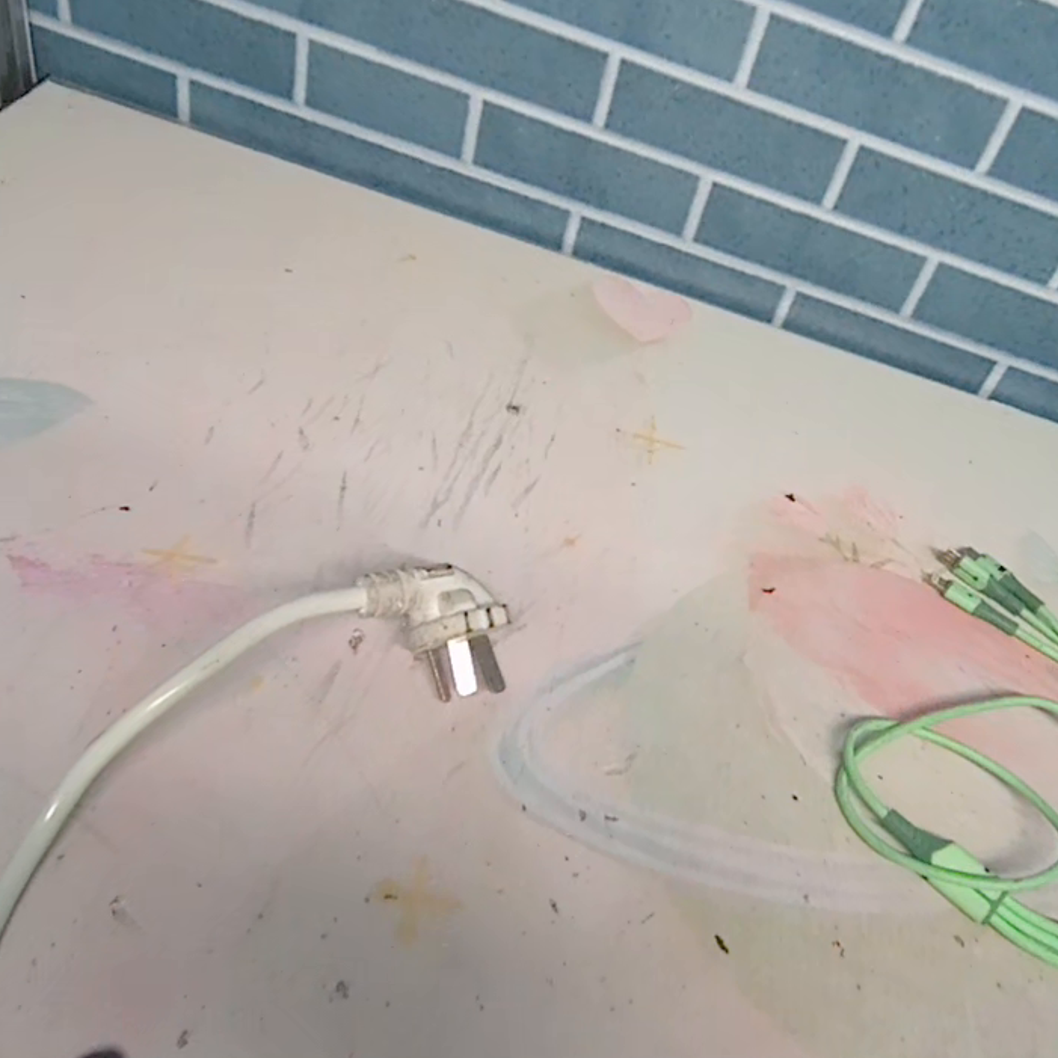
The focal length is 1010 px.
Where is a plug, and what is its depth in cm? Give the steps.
Location: (447, 608)
Edges: (403, 569), (503, 688)
Size in pixels = sqrt((503 - 403)**2 + (688 - 569)**2) = 155 px
Real size ~ 5.3 cm
Distance = focal length * real size / size in pixels = 1010 * 5.3 / 155 = 34.5 cm
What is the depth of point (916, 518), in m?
0.456
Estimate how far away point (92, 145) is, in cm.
48.3
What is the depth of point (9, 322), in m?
0.392
